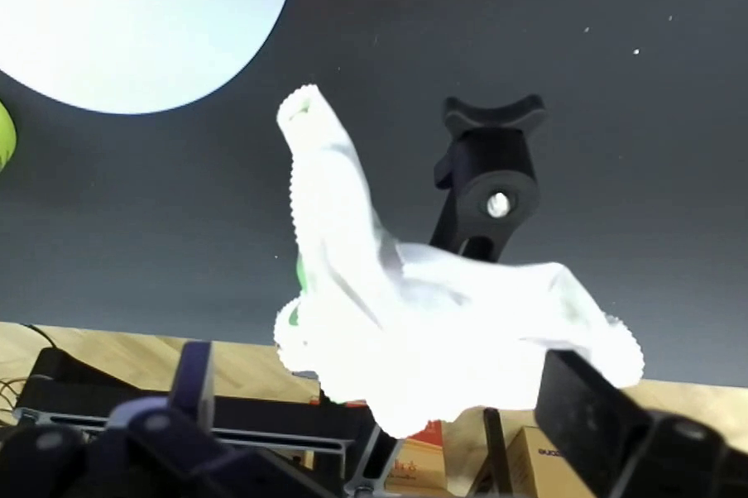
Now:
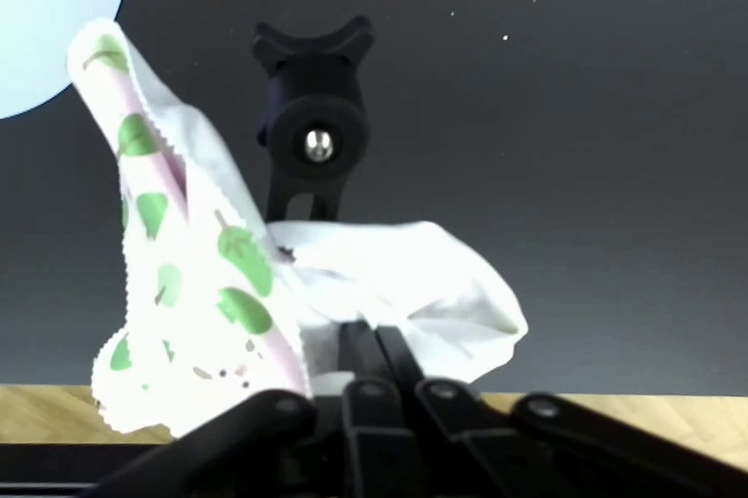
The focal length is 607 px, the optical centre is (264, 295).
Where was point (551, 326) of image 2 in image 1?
[647, 318]
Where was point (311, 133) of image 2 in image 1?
[494, 196]
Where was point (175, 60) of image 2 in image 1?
[320, 65]
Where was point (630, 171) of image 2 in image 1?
[747, 179]
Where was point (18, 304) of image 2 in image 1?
[153, 267]
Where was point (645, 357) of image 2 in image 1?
[740, 353]
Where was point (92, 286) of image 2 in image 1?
[219, 255]
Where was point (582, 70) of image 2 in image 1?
[709, 84]
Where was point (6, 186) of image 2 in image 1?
[157, 167]
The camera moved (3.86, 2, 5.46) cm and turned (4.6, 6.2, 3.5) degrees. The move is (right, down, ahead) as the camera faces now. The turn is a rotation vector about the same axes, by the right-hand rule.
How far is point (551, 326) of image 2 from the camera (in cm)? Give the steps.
Match in image 1: (647, 318)
Lens distortion: small
With the camera's turn undone = (647, 318) rotated by (-4.6, -6.2, -3.5) degrees = (564, 344)
Parallax in y = 344 - 326 = 18 px
Pixels from centre = 344 - 295 = 49 px
Depth = (focal length * move down - pixels from centre * move ahead) / parallax = (607 * 2 - 49 * 5.46) / 18 = (1214 - 267.54) / 18 = 946.46 / 18 = 52.6 cm
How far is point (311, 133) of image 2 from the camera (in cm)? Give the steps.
Match in image 1: (494, 196)
Lens distortion: small
With the camera's turn undone = (494, 196) rotated by (-4.6, -6.2, -3.5) degrees = (415, 237)
Parallax in x = 415 - 311 = 104 px
Pixels from centre = 415 - 264 = 151 px
Depth = (focal length * move right - pixels from centre * move ahead) / parallax = (607 * 3.86 - 151 * 5.46) / 104 = (2343.02 - 824.46) / 104 = 1518.56 / 104 = 14.6 cm
